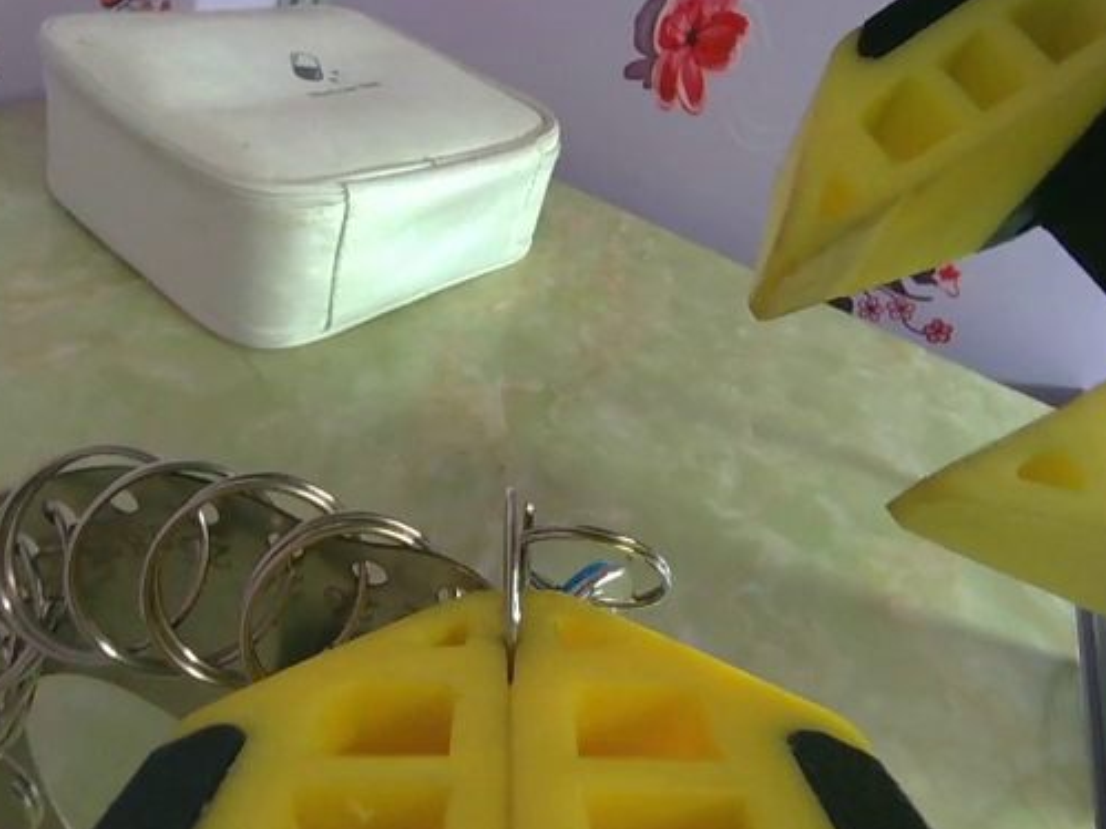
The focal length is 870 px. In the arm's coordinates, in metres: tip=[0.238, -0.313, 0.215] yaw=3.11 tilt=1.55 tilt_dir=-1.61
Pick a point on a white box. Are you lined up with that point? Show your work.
White box: at (302, 169)
Where the gripper would land if it went straight down: below the picture
Gap right in the picture ≈ -0.082 m
Gap up in the picture ≈ 0.320 m
Picture right, in the arm's axes = (cos(yaw), sin(yaw)) = (cos(3.11), sin(3.11)) = (-1.000, 0.032)
Picture up, in the arm's axes = (-sin(yaw), cos(yaw)) = (-0.032, -1.000)
Move = gap right × picture right + gap up × picture up = -0.082 × (-1.000, 0.032) + 0.320 × (-0.032, -1.000) = (0.072, -0.323) m
New position = tip + move = (0.238, -0.313) + (0.072, -0.323) = (0.310, -0.636) m
Length of the move = √(0.072² + (-0.323)²) = 0.331 m
Lined up (within 0.02 m)? 0.331 ≥ 0.02, so no
